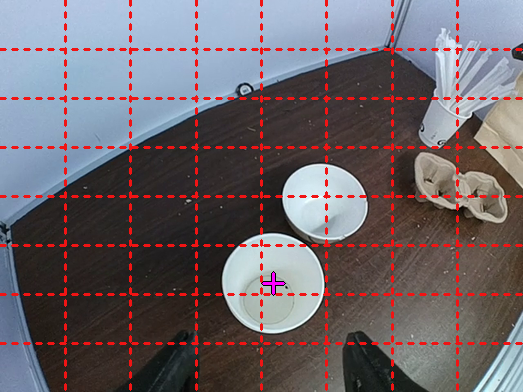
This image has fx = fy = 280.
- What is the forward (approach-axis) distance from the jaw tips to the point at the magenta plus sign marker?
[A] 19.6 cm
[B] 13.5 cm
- [A]
